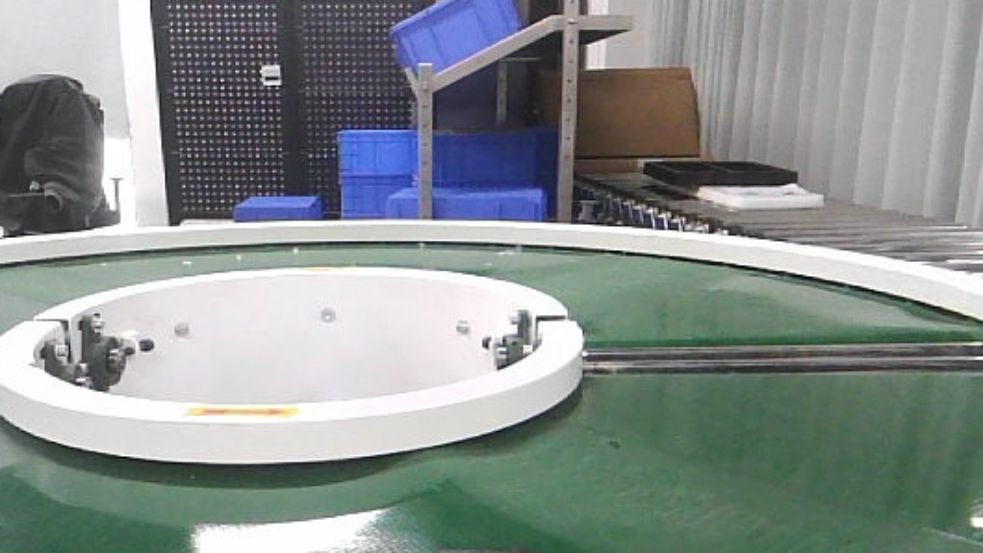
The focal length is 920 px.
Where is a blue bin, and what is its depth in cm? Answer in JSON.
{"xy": [473, 19], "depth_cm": 263.4}
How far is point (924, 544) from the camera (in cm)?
54.4
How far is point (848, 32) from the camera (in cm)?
281.7
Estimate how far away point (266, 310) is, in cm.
123.5
